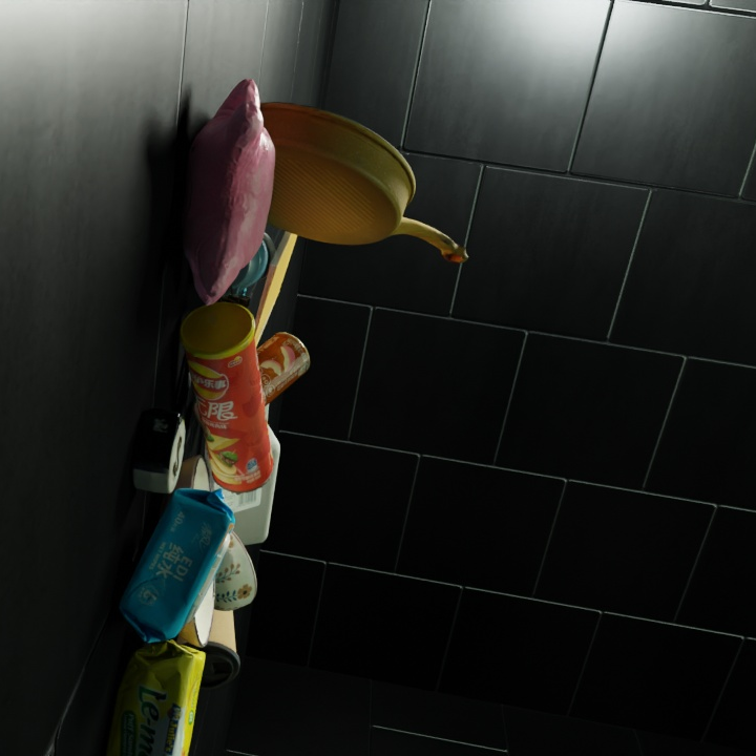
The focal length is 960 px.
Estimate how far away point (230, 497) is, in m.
1.232
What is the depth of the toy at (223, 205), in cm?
81.3
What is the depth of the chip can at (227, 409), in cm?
96.8
